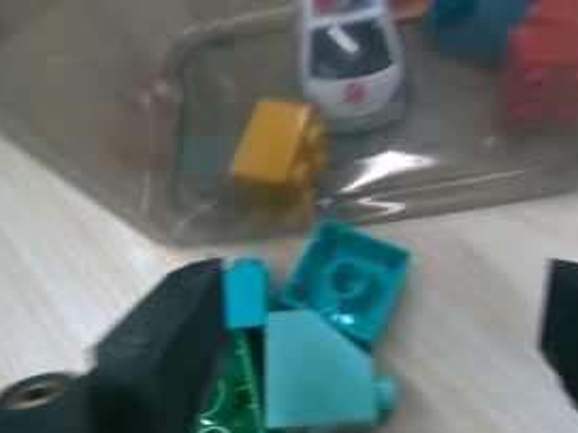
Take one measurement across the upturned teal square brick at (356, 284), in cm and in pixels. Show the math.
Physical size ~ 3.3 cm
Edges: (302, 258), (394, 303)
Apparent size = sqrt((394 - 302)**2 + (303 - 258)**2) = 102 px
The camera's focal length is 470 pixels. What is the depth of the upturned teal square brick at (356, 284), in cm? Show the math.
Depth = focal length * physical size / apparent size = 470 * 3.3 / 102 = 15.2 cm
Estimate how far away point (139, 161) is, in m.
0.121
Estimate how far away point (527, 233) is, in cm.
17.1
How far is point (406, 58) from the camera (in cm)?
17.0
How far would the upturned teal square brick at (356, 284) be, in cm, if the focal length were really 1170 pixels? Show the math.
Depth = focal length * physical size / apparent size = 1170 * 3.3 / 102 = 37.9 cm
